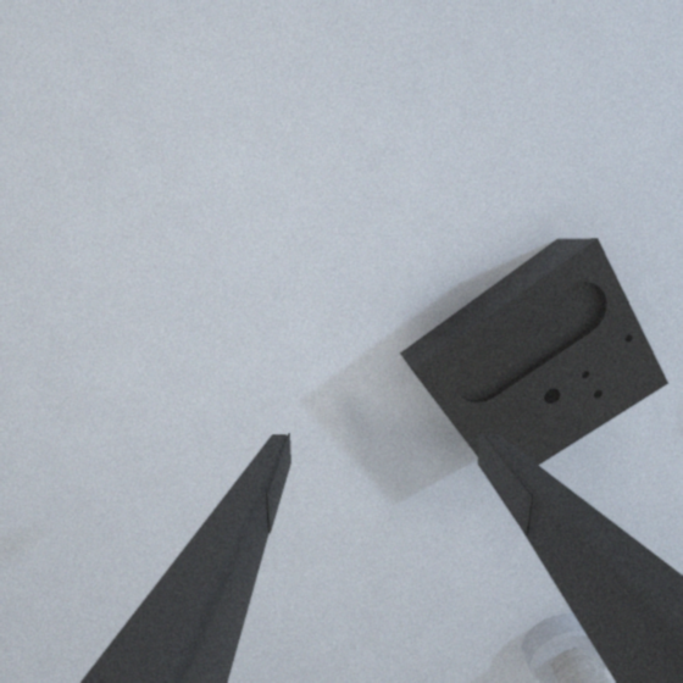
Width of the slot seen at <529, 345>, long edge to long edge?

0.038 m

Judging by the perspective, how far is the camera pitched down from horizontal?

73°

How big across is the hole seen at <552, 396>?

0.012 m

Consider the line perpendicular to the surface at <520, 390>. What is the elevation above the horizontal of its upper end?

90°

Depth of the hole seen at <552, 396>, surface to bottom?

0.009 m

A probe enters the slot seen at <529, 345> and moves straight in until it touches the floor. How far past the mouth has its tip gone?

0.005 m

